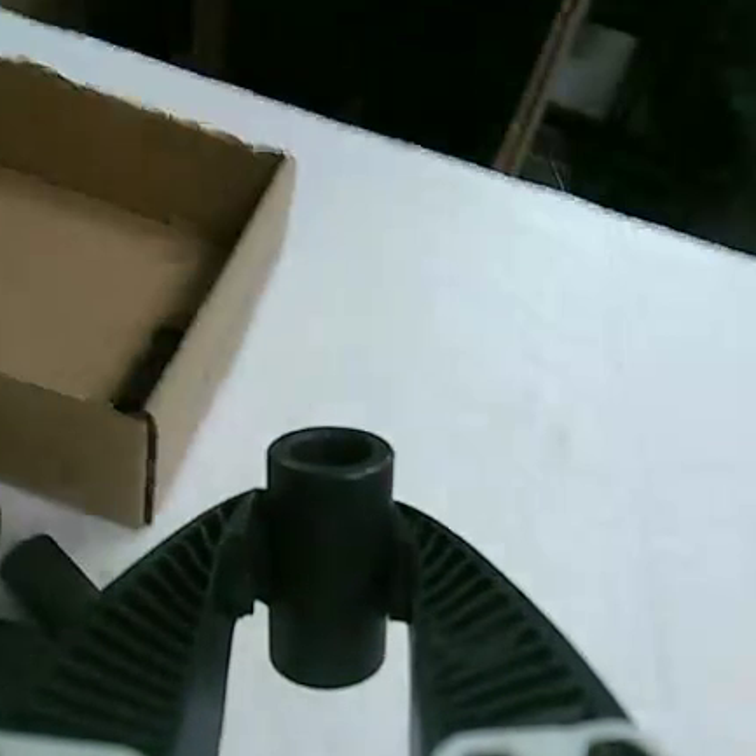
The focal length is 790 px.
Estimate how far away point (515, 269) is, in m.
0.40
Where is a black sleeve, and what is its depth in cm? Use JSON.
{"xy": [329, 543], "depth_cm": 11.5}
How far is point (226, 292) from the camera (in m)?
0.26
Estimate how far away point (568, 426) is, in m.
0.33
